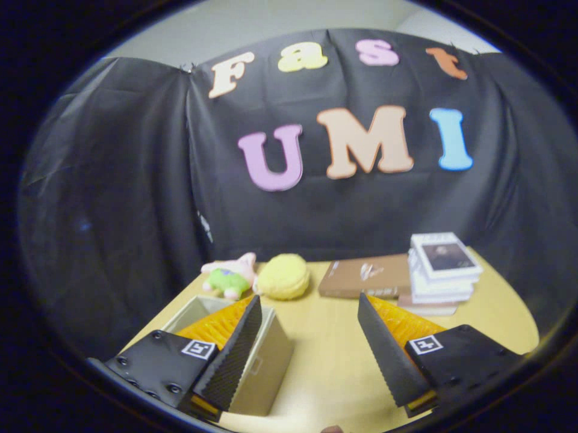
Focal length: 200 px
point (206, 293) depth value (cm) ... 61.1
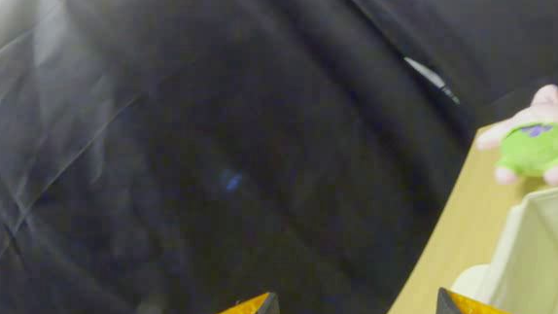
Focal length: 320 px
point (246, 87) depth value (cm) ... 64.8
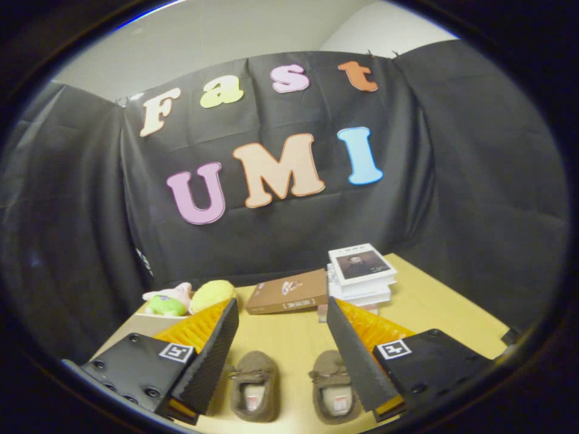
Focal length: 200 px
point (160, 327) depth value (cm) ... 31.9
